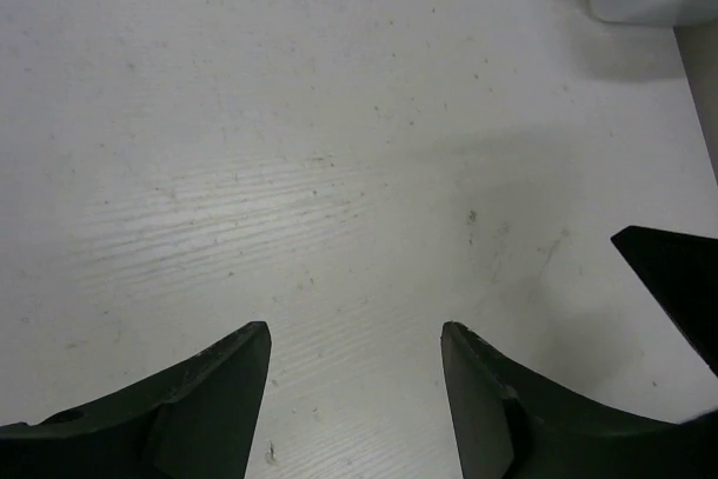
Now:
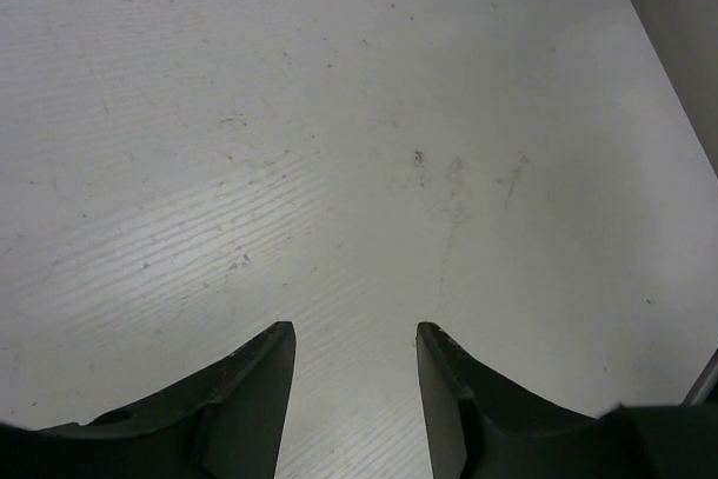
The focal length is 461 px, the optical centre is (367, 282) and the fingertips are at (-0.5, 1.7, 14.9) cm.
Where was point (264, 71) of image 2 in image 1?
[356, 120]
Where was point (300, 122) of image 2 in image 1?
[378, 170]
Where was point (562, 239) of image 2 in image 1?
[586, 311]
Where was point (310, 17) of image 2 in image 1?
[403, 78]
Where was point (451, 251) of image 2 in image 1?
[483, 307]
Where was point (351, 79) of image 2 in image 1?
[428, 139]
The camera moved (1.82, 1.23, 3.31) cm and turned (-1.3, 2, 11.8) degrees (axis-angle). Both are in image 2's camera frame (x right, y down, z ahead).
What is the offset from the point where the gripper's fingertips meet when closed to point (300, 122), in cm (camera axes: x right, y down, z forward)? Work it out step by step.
Same point in image 1: (378, 170)
Lens distortion: small
With the camera's turn undone = (378, 170) rotated by (1.3, -2, -11.8) degrees = (338, 161)
Parallax in y = 161 - 122 = 39 px
Pixels from centre = 161 - 282 = -121 px
Depth = (focal length * move down - pixels from centre * move ahead) / parallax = (461 * 1.23 - (-121) * 3.31) / 39 = (567.03 - (-400.51)) / 39 = 967.54 / 39 = 24.8 cm
Right of the camera = (x - centre x) * depth / focal length = (300 - 367) * 24.8 / 461 = -3.6 cm
Down from the camera = (y - centre y) * depth / focal length = (122 - 282) * 24.8 / 461 = -8.6 cm
From the fingertips = (right, down, depth) - fingertips = (-3.6, -8.6, 24.8) - (-0.5, 1.7, 14.9) = (-3.1, -10.3, 9.9) cm
Would the fingertips close on that exact spot? no
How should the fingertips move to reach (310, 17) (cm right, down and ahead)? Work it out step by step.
Same point in image 1: (403, 78)
Lens distortion: small
With the camera's turn undone = (403, 78) rotated by (1.3, -2, -11.8) degrees = (343, 64)
Parallax in y = 64 - 17 = 47 px
Pixels from centre = 64 - 282 = -218 px
Depth = (focal length * move down - pixels from centre * move ahead) / parallax = (461 * 1.23 - (-218) * 3.31) / 47 = (567.03 - (-721.58)) / 47 = 1288.61 / 47 = 27.4 cm
Right of the camera ≈ -3.5 cm
Down from the camera ≈ -15.9 cm
From the fingertips = (right, down, depth) - fingertips = (-3.5, -15.9, 27.4) - (-0.5, 1.7, 14.9) = (-3.0, -17.6, 12.5) cm
Would the fingertips close on that exact spot? no
